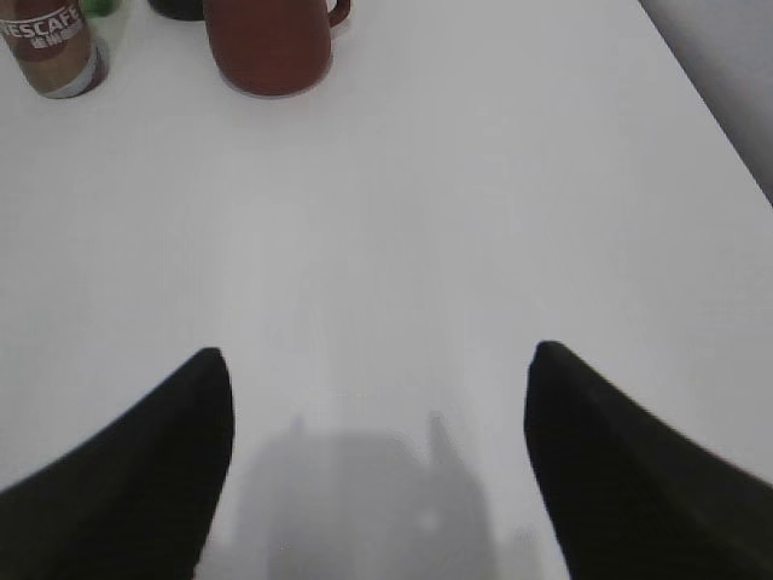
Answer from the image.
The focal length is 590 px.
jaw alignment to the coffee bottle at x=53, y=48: left by 178 mm / up by 47 mm
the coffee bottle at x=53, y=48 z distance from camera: 333 mm
